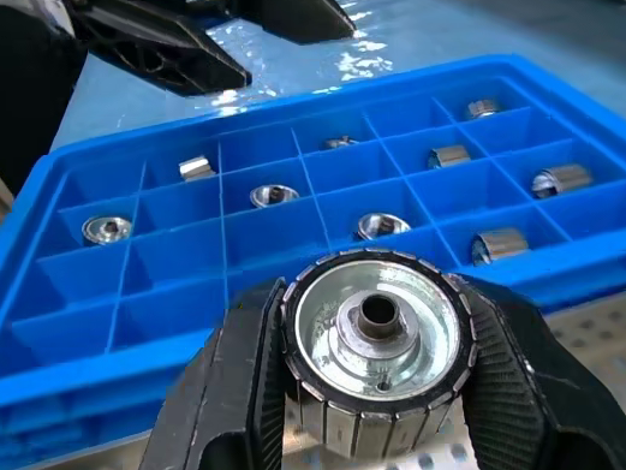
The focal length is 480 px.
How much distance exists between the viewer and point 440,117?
1.161 feet

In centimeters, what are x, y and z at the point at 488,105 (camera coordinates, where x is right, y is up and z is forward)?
(12.9, 9.6, 35.1)

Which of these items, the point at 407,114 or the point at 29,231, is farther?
the point at 407,114

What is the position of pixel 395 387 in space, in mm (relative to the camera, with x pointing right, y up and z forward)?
(13, -25, 76)

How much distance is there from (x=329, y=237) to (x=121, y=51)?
6.16 inches

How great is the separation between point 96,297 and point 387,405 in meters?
0.25

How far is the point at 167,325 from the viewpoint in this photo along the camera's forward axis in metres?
0.24

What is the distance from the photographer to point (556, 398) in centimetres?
6.0

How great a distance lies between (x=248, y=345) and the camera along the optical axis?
0.232 feet

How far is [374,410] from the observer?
0.07 m

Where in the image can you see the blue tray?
(237,265)

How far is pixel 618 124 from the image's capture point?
0.28m

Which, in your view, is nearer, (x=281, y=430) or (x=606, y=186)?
(x=281, y=430)

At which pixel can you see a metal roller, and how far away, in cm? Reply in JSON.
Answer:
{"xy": [376, 345], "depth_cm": 7.9}

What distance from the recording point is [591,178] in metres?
0.28

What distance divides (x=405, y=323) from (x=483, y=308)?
0.01 metres

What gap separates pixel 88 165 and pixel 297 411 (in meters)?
0.32

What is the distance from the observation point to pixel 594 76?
0.45 meters

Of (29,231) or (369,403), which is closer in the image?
(369,403)
